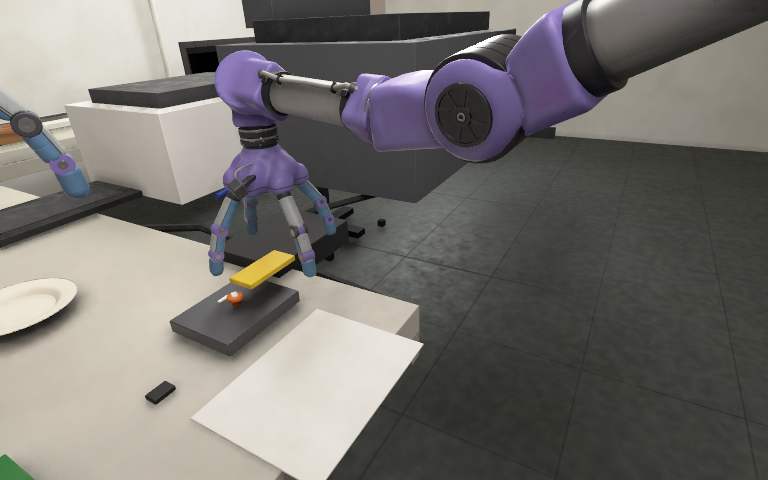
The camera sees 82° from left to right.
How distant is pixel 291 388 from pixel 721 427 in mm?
1510

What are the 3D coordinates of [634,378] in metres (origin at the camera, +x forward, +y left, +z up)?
(1.606, -0.916, -0.506)

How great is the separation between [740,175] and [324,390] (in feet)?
13.607

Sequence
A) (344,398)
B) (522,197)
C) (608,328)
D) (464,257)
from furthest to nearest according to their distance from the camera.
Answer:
(522,197) → (464,257) → (608,328) → (344,398)

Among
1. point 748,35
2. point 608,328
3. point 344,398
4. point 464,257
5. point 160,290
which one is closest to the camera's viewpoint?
point 344,398

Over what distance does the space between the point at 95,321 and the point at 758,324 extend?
2.352 meters

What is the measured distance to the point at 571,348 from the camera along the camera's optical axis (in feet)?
5.780

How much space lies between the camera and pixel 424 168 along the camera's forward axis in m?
1.149

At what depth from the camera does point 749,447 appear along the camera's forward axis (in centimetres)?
133.8

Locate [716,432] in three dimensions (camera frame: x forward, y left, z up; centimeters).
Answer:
(138.9, -105.2, -60.9)

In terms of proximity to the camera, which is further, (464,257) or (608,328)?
(464,257)

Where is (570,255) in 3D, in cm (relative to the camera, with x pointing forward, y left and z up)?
(243.4, -103.4, -8.6)

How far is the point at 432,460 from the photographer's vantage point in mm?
1340

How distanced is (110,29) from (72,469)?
3.734 m

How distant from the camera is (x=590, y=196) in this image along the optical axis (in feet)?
10.488

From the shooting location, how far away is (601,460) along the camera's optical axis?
1318 millimetres

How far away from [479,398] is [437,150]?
0.897 m

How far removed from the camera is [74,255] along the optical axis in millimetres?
967

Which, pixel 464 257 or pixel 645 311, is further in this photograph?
pixel 464 257

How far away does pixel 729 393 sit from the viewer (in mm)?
1527

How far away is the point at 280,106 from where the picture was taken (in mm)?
601

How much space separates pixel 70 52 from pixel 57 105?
38.4 cm

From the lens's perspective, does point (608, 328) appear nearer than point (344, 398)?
No
